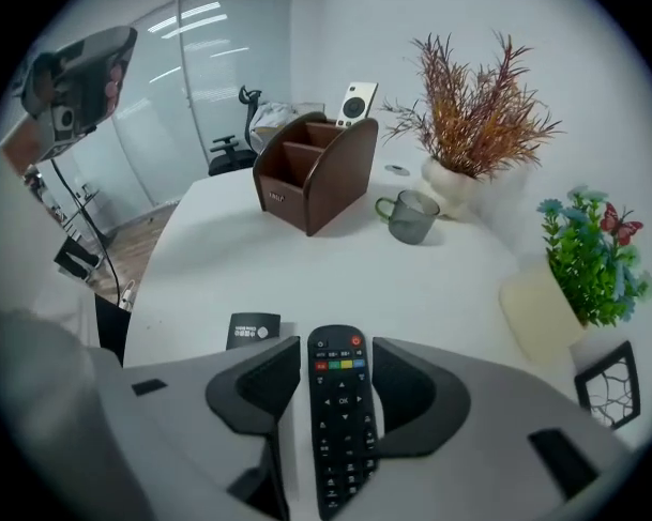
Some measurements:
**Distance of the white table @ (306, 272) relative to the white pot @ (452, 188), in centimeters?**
25cm.

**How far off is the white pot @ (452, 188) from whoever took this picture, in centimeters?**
20cm.

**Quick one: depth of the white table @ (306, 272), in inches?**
7in.

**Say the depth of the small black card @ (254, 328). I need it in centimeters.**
12cm.

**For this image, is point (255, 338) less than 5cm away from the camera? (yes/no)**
No.

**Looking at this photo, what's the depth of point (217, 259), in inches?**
7in.

